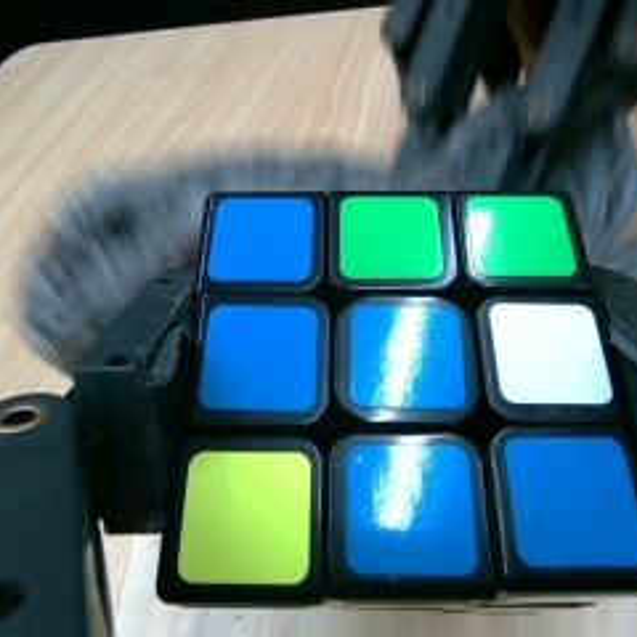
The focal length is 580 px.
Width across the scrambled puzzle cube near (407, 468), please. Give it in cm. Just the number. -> 6.0
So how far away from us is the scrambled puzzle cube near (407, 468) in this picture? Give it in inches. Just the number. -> 2.9
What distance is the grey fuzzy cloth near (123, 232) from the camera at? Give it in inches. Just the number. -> 3.7
